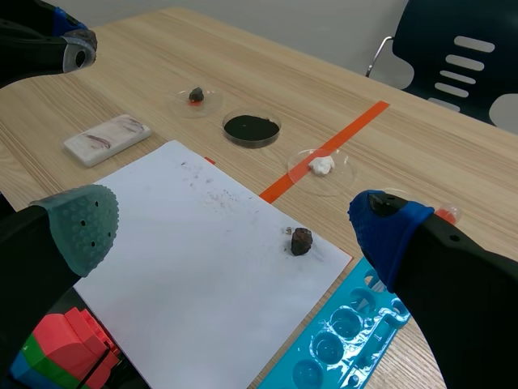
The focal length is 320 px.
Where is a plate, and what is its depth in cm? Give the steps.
Position in the image: (108, 138)
Edges: (73, 155), (142, 124)
Apparent size = sqrt((142 - 73)^2 + (155 - 124)^2) = 76 px
Actual size: about 10.0 cm
Depth = focal length * actual size / apparent size = 320 * 10.0 / 76 = 42.1 cm
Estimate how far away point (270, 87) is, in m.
0.57
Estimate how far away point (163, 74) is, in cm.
59.0
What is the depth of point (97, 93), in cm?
53.6
